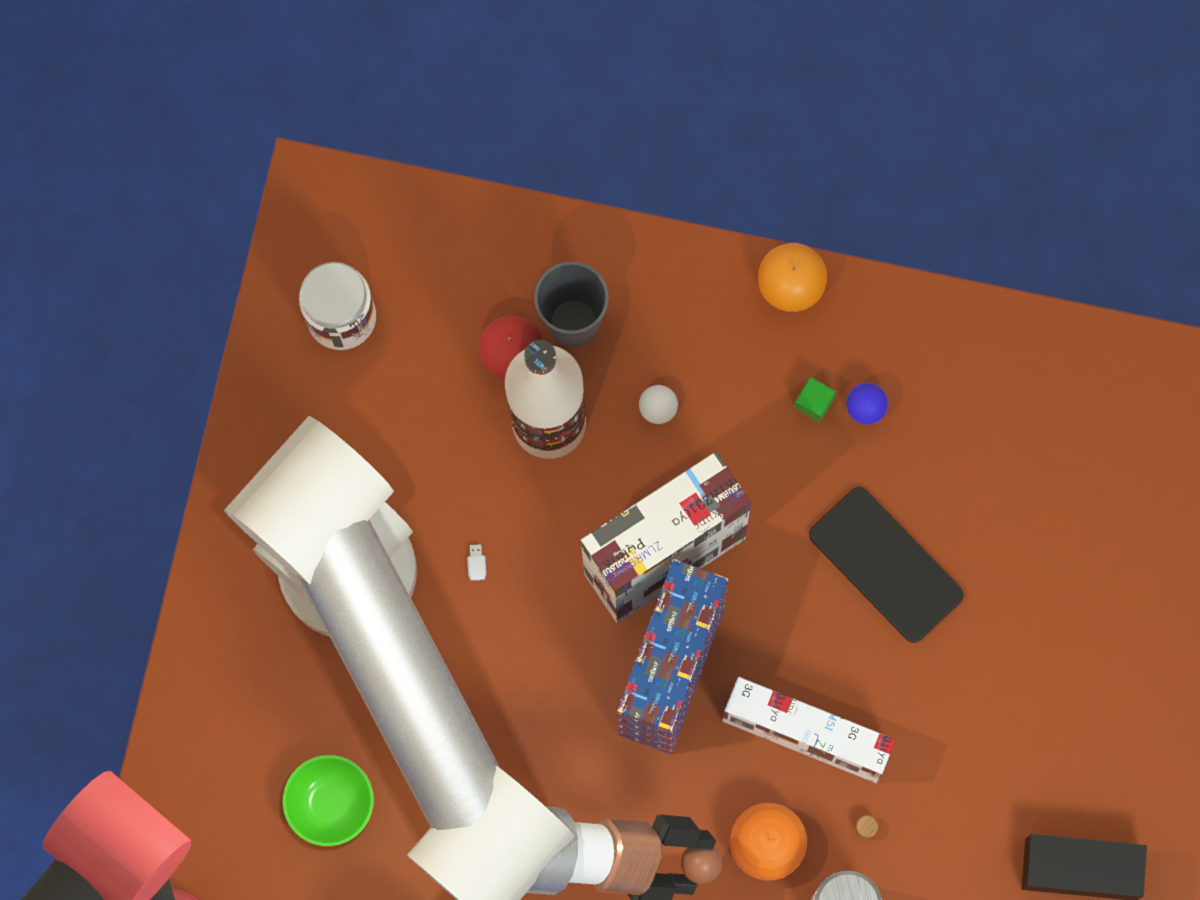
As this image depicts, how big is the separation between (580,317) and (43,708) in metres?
1.112

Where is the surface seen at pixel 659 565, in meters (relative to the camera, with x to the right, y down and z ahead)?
(0.057, 0.111, 3.242)

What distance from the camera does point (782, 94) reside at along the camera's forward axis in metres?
4.377

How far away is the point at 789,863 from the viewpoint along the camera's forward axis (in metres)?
3.308

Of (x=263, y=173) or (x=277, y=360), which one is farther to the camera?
(x=263, y=173)

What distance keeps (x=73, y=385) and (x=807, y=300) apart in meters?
1.250

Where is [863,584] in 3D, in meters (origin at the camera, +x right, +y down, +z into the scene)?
(0.267, 0.137, 3.414)

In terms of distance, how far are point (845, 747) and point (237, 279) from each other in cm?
135.6

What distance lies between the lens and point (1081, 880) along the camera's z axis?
330.3cm

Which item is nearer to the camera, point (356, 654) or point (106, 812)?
point (106, 812)

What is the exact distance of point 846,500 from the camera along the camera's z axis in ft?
11.258

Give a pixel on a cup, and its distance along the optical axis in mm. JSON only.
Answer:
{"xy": [571, 302], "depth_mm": 3482}

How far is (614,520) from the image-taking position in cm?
322.9

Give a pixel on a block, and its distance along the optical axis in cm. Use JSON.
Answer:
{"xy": [1084, 867], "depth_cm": 330.5}

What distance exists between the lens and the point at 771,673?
3405mm

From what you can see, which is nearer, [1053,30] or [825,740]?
[825,740]

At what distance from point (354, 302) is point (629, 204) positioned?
1.019m

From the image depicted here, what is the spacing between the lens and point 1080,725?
339.0 cm

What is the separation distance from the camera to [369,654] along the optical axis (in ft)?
10.006
